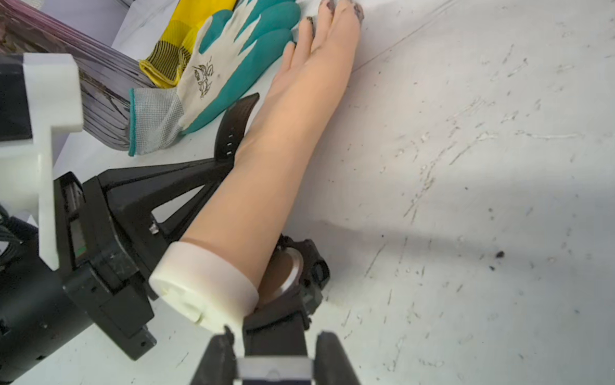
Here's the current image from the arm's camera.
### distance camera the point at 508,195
The camera is 17.9 cm from the point at 508,195.

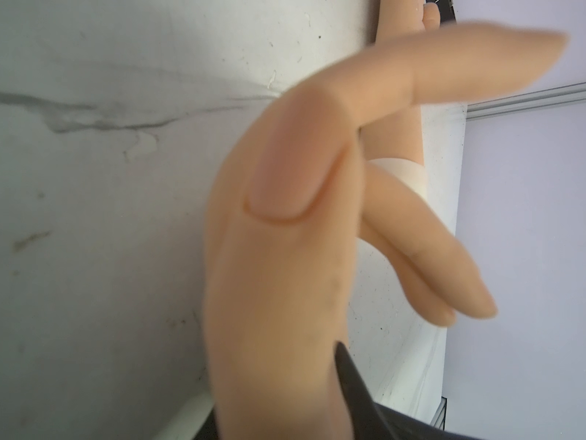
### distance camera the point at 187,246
The camera is 8.8 cm from the point at 187,246.

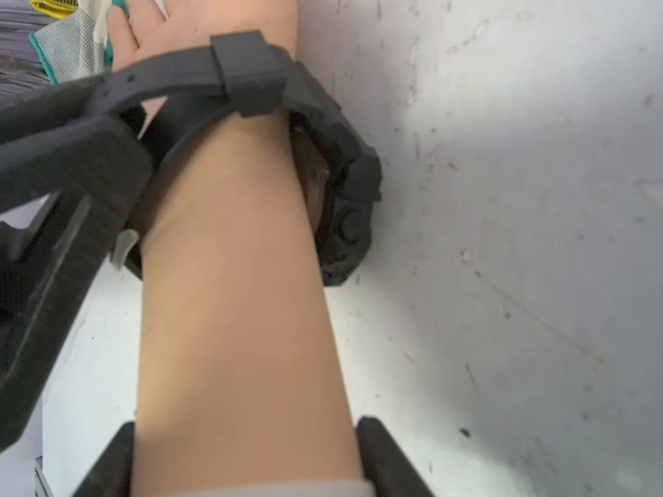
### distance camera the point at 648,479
The camera is 9.2 cm from the point at 648,479.

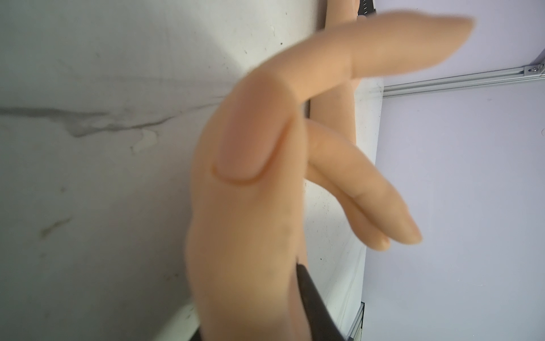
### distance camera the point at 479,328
The camera is 51.4 cm from the point at 479,328.

